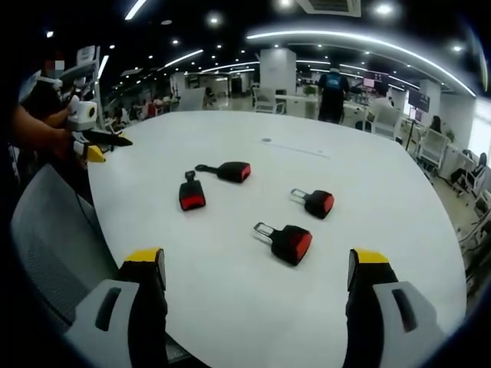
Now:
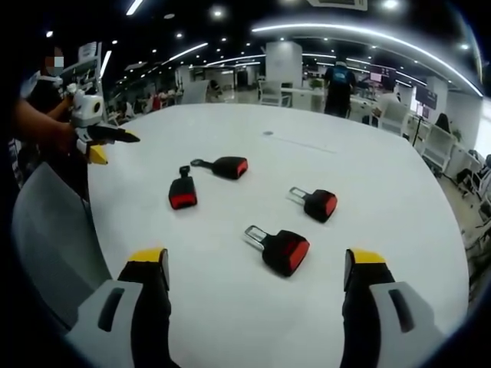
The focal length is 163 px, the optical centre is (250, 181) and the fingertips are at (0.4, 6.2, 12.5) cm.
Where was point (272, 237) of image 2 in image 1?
[279, 231]
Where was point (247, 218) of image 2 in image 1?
[253, 216]
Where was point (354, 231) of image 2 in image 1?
[351, 226]
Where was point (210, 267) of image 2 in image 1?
[223, 260]
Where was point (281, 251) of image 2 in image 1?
[288, 243]
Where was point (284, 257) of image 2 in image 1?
[291, 248]
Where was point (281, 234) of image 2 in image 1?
[286, 229]
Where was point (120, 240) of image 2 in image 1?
[130, 241]
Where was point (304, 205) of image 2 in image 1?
[304, 204]
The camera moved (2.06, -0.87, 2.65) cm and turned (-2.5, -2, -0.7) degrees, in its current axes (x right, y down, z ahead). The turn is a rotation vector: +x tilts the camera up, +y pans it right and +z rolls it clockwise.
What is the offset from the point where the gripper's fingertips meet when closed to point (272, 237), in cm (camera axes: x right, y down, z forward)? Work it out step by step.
Match in image 1: (279, 231)
Lens distortion: small
Without the rotation = (279, 231) rotated by (2.5, 2, 0.7) degrees = (284, 224)
Disparity in y = 224 − 237 = -13 px
Pixels from centre = 224 − 181 = 43 px
Depth = (focal length × move down − pixels from centre × move ahead) / disparity = (163 × (-0.87) − 43 × 2.65) / (-13) = (-141.81 − 113.95) / (-13) = -255.76 / (-13) = 19.7 cm
Right of the camera ≈ 2.8 cm
Down from the camera ≈ 7.1 cm
Offset = (right, down, depth) − fingertips = (2.8, 7.1, 19.7) − (0.4, 6.2, 12.5) = (2.4, 0.9, 7.2) cm
Is that point where the fingertips would close? no
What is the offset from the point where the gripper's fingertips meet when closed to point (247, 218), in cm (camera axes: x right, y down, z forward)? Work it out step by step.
Match in image 1: (253, 216)
Lens distortion: too large to triangulate
Depth ≈ 25.8 cm
Right of the camera = (x − centre x) × depth / focal length = (247 − 250) × 25.8 / 163 = -0.5 cm
Down from the camera = (y − centre y) × depth / focal length = (218 − 181) × 25.8 / 163 = 5.9 cm
Offset = (right, down, depth) − fingertips = (-0.5, 5.9, 25.8) − (0.4, 6.2, 12.5) = (-0.9, -0.3, 13.3) cm
Is that point where the fingertips would close? no
